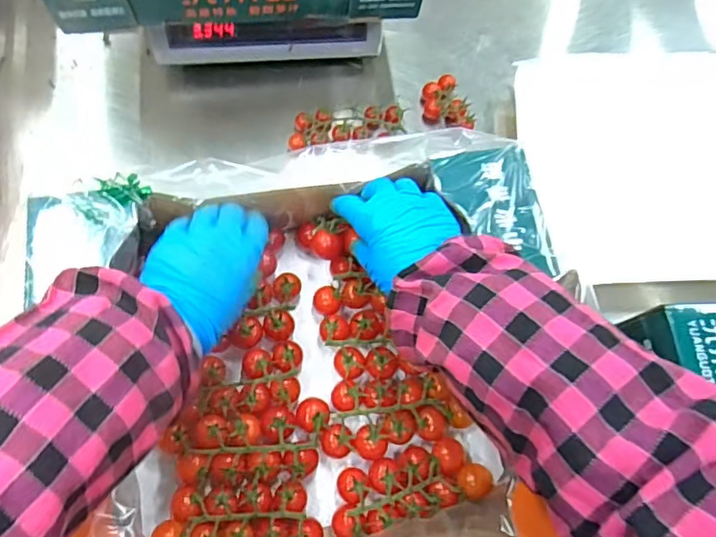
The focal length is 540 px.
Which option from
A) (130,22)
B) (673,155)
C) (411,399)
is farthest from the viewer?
(673,155)

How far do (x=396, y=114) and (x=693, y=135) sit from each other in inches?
17.13

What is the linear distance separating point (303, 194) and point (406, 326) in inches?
6.00

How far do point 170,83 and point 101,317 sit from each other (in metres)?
0.48

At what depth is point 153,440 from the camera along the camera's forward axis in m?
0.31

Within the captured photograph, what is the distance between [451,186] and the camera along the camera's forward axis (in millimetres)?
430

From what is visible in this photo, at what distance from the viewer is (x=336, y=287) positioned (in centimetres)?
45.5

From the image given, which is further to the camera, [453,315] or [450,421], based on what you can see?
[450,421]

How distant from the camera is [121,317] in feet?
0.98

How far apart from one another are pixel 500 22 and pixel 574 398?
62.7cm

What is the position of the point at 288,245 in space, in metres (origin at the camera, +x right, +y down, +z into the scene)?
(-0.065, -0.021, 0.492)

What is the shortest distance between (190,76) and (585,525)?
0.65 meters

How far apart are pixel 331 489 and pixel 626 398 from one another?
0.790 ft

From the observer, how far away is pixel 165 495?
1.358 ft

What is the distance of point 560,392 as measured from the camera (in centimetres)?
28.8

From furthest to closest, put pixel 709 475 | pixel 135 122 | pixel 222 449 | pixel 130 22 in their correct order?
pixel 135 122 > pixel 130 22 > pixel 222 449 > pixel 709 475

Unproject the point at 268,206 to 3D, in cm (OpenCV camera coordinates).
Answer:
(-7.5, -5.1, 44.2)

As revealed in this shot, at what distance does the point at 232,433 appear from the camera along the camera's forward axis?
1.333ft

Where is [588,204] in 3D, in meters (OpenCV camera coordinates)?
(0.338, -0.094, 0.815)

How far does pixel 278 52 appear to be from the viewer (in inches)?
26.22

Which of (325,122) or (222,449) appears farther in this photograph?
(325,122)

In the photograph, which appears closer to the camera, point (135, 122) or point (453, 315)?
point (453, 315)

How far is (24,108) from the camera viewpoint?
0.65 metres
